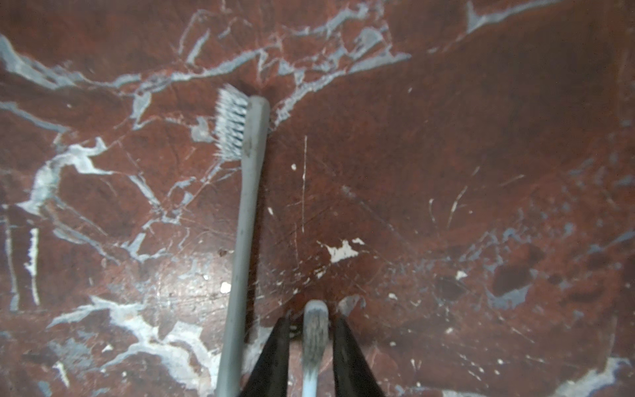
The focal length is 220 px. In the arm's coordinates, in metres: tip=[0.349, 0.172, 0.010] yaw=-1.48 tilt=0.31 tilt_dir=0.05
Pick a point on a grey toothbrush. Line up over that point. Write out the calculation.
Grey toothbrush: at (241, 128)
Where the gripper would land: (311, 327)
Offset right in the image ≈ -0.026 m
Offset up in the image ≈ 0.076 m
Image right, in the arm's axes = (cos(yaw), sin(yaw)) = (cos(-1.48), sin(-1.48)) = (0.091, -0.996)
Image up, in the arm's axes = (-sin(yaw), cos(yaw)) = (0.996, 0.091)
Move = offset right × image right + offset up × image up = -0.026 × (0.091, -0.996) + 0.076 × (0.996, 0.091) = (0.073, 0.033) m
New position = tip + move = (0.349, 0.172) + (0.073, 0.033) = (0.422, 0.205) m
Length of the move = √(0.073² + 0.033²) = 0.080 m
Lined up to begin with (within 0.02 m)? 0.080 ≥ 0.02, so no
